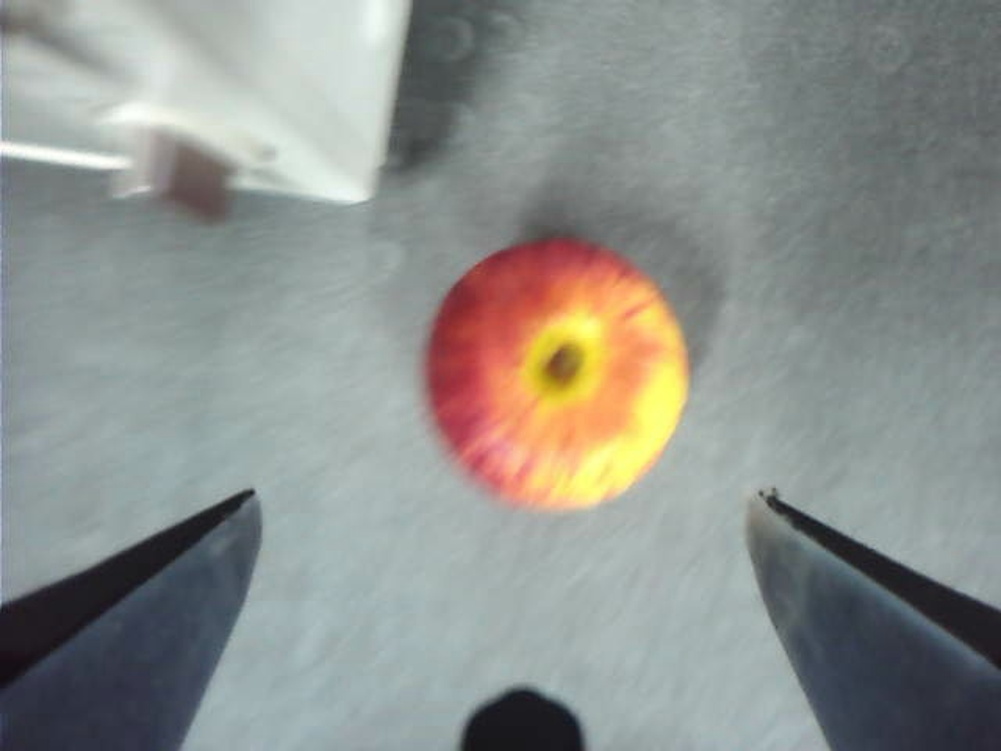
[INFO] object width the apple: 7.3 cm.
